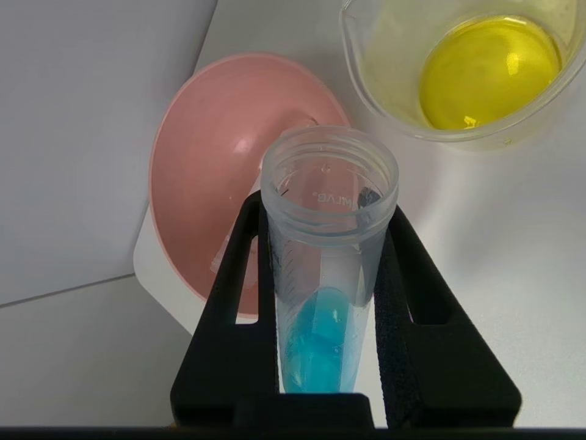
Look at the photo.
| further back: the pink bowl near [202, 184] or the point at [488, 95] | the pink bowl near [202, 184] |
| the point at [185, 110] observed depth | 25.0 centimetres |
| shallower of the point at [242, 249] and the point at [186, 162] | the point at [242, 249] |
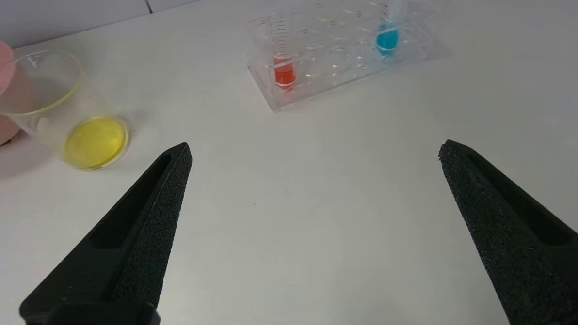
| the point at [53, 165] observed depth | 36.1 centimetres |
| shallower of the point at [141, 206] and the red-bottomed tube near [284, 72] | the point at [141, 206] |
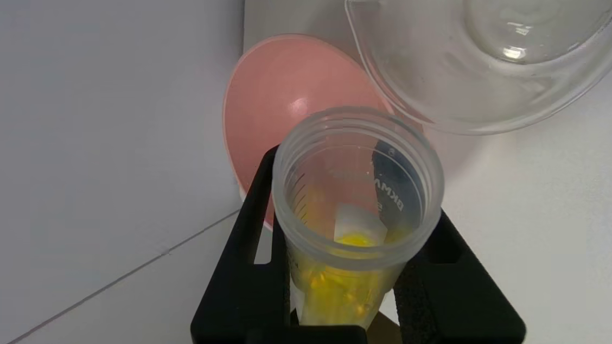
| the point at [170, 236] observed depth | 36.3 centimetres |
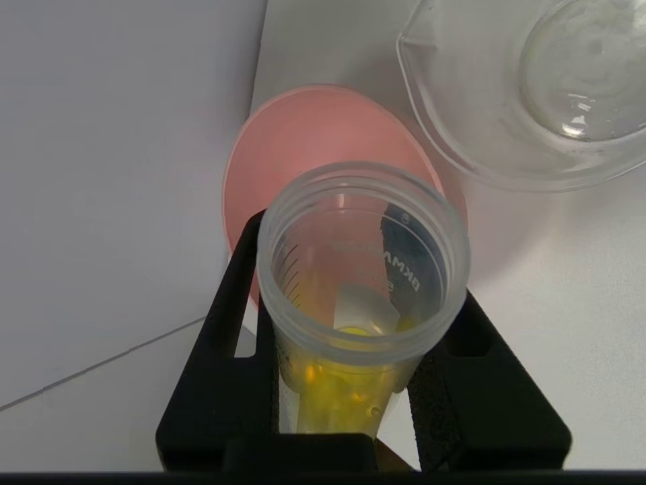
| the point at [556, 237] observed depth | 23.2 centimetres |
